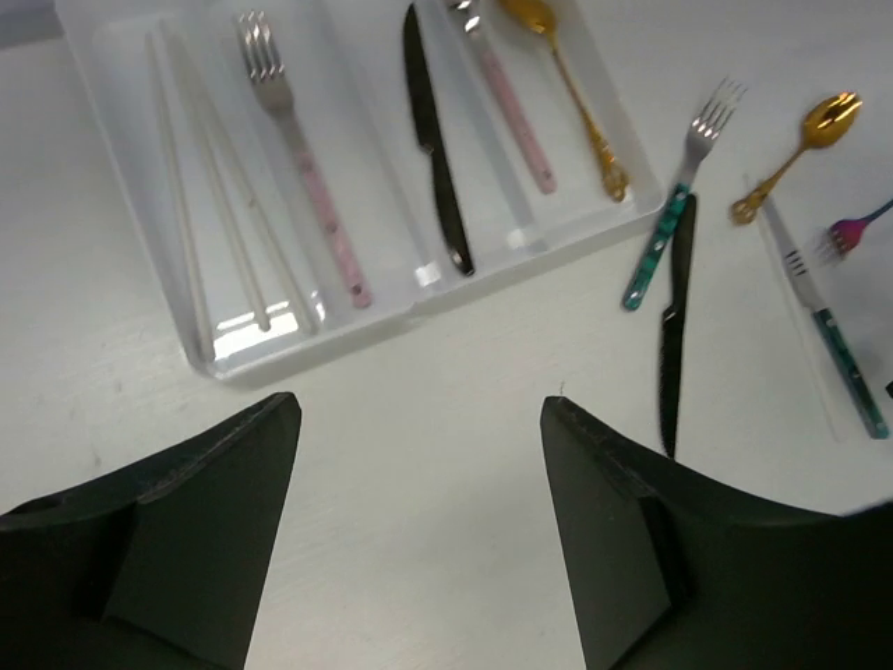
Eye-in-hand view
Is the x-value of the black knife at column 436, row 140 larger than that of the pink-handled fork at column 300, row 155 in the image?
Answer:
Yes.
If the photo were rotated a quarter turn clockwise, would the pink-handled fork at column 300, row 155 end up nearer the top or bottom?
Answer:
Top.
